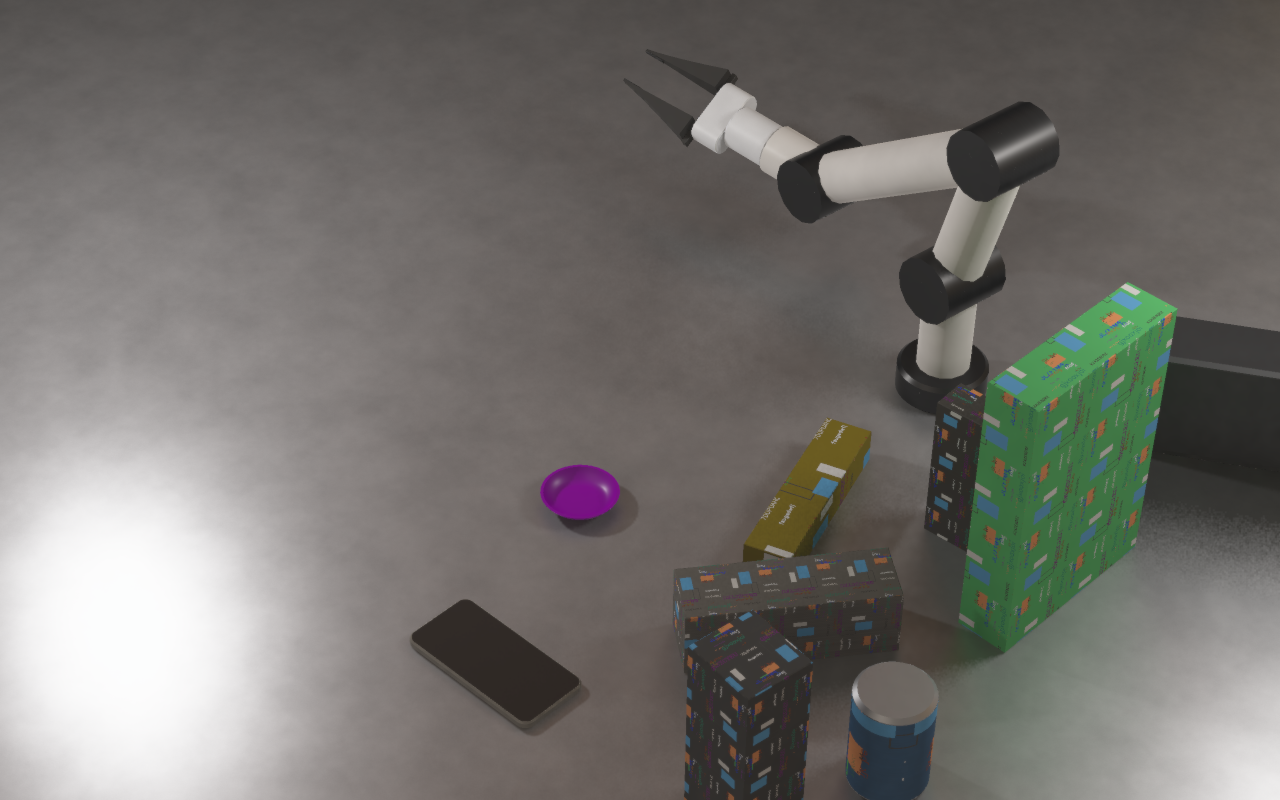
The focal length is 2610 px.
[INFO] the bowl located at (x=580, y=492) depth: 2.57 meters.
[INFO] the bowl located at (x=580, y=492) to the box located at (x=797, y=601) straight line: 0.30 meters.
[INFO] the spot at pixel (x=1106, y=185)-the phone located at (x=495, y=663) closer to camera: The phone located at (x=495, y=663).
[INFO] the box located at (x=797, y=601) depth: 2.36 meters.
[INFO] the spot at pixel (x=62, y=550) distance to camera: 2.51 meters.
